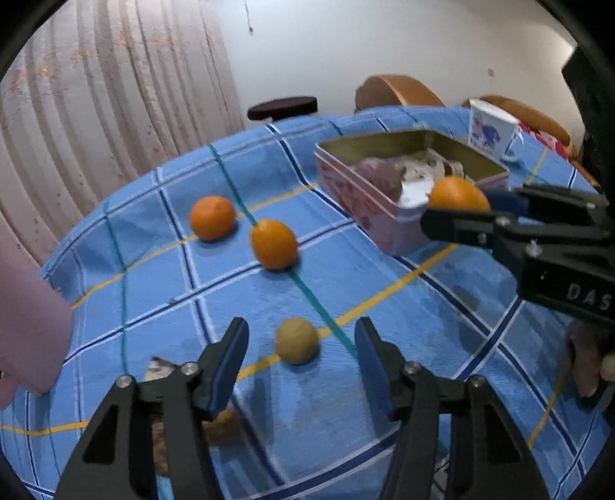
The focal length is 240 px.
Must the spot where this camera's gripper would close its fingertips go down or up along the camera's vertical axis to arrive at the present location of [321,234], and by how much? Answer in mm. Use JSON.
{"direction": "up", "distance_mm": 60}

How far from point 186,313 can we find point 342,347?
4.64 inches

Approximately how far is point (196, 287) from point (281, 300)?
0.249 feet

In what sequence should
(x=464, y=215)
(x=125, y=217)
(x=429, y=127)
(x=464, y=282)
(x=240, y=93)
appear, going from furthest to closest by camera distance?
(x=240, y=93), (x=429, y=127), (x=125, y=217), (x=464, y=282), (x=464, y=215)

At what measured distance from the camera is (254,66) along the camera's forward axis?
167.2 cm

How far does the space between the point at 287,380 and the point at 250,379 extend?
23 mm

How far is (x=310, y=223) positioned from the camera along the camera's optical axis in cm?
21.9

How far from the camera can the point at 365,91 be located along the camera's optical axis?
4.500 ft

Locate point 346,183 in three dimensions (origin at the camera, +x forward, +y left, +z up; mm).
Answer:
(201, -41, 72)

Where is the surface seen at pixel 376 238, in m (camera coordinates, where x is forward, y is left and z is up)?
(0.186, -0.062, 0.020)

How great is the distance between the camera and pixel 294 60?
1.642 m

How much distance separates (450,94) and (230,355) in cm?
300.2

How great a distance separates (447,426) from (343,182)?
20.7cm

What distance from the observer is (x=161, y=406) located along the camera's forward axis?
2.37 inches

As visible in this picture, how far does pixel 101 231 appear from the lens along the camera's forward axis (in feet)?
0.671

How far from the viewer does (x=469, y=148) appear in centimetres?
22.2

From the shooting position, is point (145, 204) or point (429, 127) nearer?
point (145, 204)

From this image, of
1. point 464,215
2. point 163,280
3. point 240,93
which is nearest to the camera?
point 464,215

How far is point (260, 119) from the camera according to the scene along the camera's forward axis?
1.632 metres

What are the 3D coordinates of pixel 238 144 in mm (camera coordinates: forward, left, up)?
(252, 75, 143)

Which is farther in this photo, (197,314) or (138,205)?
(138,205)

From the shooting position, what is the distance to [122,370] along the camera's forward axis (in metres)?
0.132

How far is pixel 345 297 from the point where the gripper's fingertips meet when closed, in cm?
4.4

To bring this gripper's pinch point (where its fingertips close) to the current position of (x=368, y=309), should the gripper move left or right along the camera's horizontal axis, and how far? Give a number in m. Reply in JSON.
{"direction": "right", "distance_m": 0.045}

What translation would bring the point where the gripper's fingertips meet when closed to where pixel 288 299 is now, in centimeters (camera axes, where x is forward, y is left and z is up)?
(3.3, 0.8, 0.9)

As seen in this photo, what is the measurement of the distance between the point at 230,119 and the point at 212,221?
84.26 inches

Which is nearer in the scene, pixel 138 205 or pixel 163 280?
pixel 163 280
